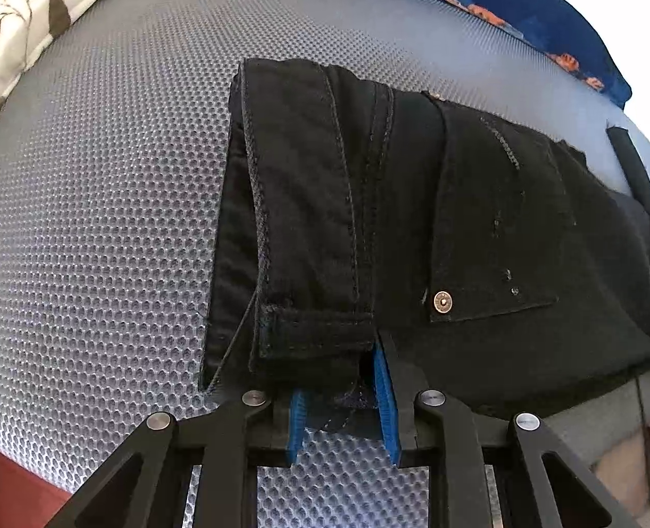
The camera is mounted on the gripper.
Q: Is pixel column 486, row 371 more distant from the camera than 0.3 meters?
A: no
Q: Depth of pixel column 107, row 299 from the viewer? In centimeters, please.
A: Maybe 13.5 centimeters.
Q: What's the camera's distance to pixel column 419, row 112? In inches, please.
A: 5.7 inches, roughly.
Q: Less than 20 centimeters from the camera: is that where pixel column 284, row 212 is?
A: yes
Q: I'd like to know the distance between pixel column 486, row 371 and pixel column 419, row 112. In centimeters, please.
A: The distance is about 13.7 centimeters.
